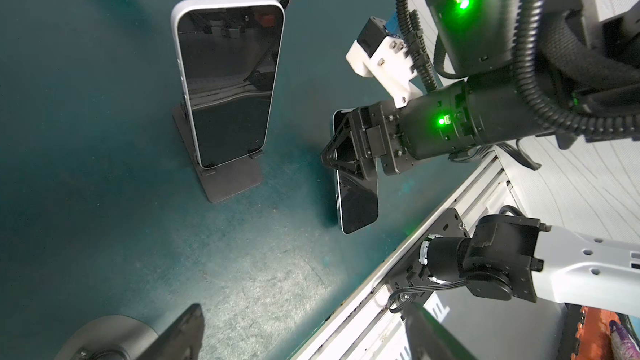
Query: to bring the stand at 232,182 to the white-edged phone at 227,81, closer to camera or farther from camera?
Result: closer
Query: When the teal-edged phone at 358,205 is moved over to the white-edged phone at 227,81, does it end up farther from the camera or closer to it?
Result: closer
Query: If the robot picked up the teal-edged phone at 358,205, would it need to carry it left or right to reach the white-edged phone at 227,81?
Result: left
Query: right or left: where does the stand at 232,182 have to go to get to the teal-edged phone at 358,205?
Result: right
